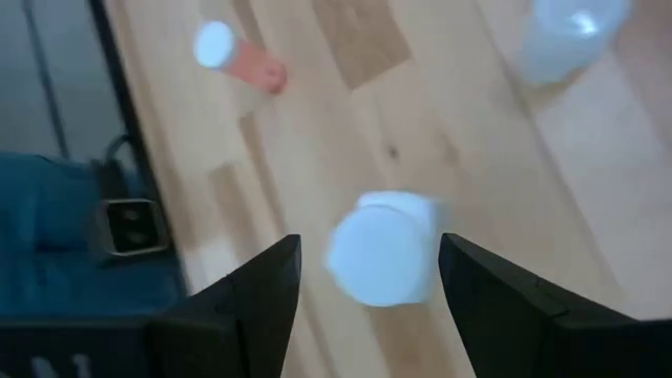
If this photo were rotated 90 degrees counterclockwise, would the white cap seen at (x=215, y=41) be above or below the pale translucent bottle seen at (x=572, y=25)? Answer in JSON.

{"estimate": "below"}

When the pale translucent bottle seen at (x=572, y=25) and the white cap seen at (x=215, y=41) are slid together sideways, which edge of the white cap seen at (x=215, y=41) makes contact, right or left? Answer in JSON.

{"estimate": "right"}

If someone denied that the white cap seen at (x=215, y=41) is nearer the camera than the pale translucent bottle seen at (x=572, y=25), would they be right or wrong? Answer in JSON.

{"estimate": "right"}

